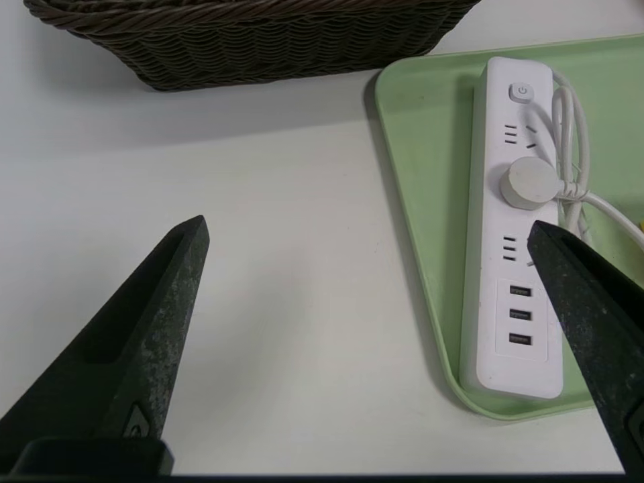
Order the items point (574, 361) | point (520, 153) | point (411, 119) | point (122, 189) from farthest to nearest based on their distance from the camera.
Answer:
point (411, 119) > point (122, 189) > point (520, 153) > point (574, 361)

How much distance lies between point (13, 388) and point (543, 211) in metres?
0.336

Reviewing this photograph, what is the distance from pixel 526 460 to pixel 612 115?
0.269 meters

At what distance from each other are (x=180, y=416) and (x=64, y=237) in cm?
14.5

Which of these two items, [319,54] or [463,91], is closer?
[319,54]

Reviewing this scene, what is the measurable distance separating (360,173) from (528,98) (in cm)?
12.8

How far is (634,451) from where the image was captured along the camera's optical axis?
0.258ft

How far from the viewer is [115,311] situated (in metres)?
0.086

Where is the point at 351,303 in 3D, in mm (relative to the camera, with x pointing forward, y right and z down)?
(277, 19, 40)

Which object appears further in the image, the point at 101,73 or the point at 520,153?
the point at 101,73

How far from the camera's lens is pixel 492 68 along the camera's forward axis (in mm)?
311

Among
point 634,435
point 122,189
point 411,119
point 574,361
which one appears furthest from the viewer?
point 411,119

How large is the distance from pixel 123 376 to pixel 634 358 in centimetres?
9.1

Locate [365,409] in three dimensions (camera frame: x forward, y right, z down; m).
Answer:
(0.252, 0.025, 0.099)

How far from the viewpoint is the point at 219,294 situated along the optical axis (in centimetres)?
27.9

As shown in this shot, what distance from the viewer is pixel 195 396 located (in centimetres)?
25.5

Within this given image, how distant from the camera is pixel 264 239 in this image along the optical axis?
0.294 metres

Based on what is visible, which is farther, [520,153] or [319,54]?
[319,54]

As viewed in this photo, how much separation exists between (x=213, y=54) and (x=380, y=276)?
186mm

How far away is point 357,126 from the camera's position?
33.0 cm

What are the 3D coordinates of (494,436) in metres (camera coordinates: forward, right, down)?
(0.246, 0.101, 0.113)

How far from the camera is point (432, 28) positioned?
0.300m

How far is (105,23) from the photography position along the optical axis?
0.774 ft
